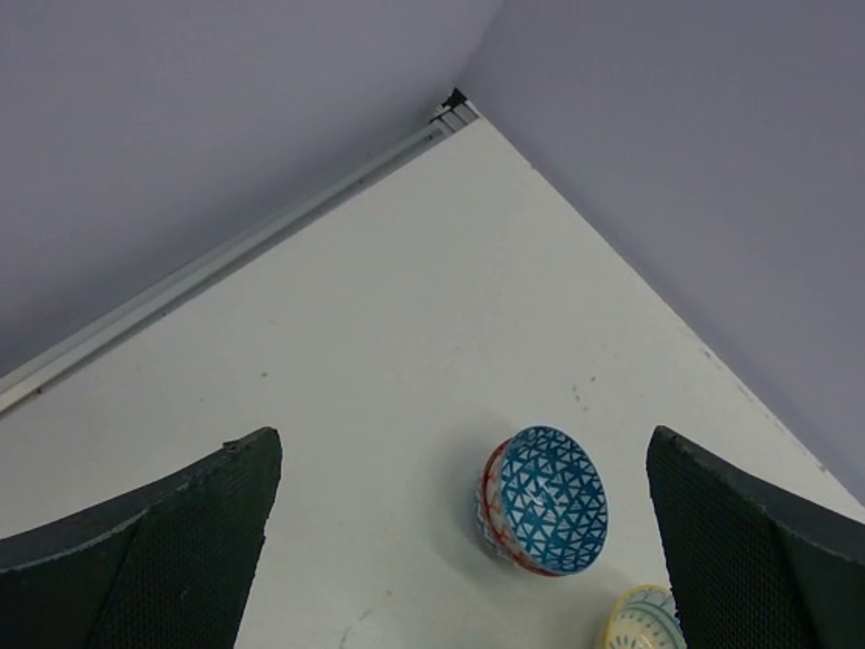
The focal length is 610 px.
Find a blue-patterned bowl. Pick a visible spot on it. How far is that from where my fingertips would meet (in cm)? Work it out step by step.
Where the fingertips would meet: at (456, 474), depth: about 14.8 cm
Blue-patterned bowl: at (553, 502), depth: about 52.7 cm
Ahead = object depth - fingertip depth = 52.7 - 14.8 = 37.9 cm
Right of the fingertips: about 6.4 cm
Down from the fingertips: about 8.7 cm
Distance = sqrt(ahead^2 + right^2 + down^2) = sqrt(37.9^2 + 6.4^2 + 8.7^2) = 39.4 cm
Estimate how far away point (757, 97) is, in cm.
62.5
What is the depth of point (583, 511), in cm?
51.6
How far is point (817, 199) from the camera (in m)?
0.656
